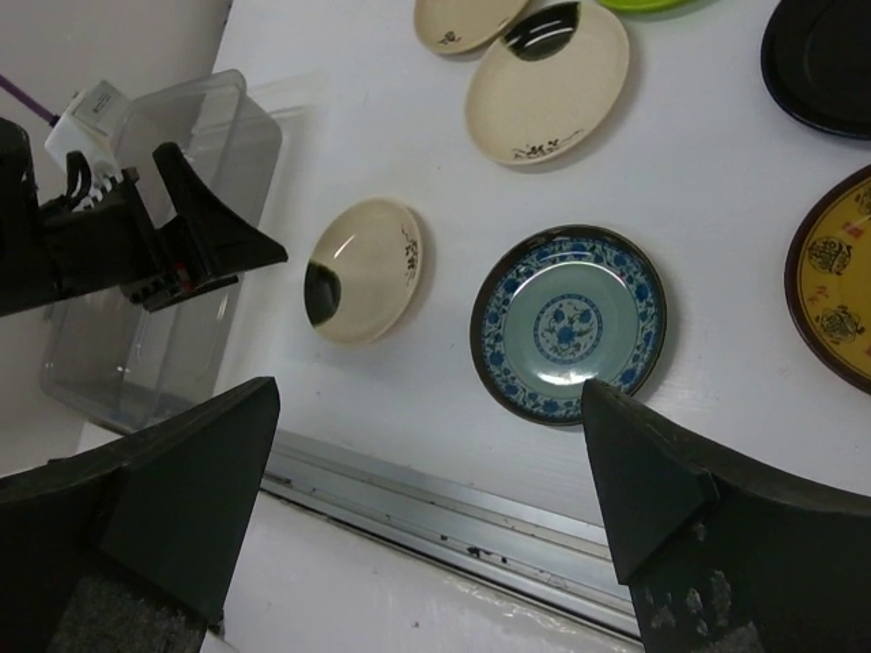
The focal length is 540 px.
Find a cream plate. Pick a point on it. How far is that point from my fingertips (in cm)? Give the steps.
Where the fingertips would meet: pixel (426, 391), depth ≈ 14.9 cm
Cream plate: pixel (364, 264), depth ≈ 54.2 cm
Forward = object depth − fingertip depth = 54.2 − 14.9 = 39.3 cm
Right of the fingertips ≈ -7.9 cm
Down from the fingertips ≈ -7.8 cm
Distance = √(forward² + right² + down²) = √(39.3² + (-7.9)² + (-7.8)²) = 40.8 cm
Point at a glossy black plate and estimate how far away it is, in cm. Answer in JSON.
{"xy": [818, 40], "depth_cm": 34.3}
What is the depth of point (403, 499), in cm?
45.7
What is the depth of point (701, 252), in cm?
36.3
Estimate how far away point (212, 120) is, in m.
0.680
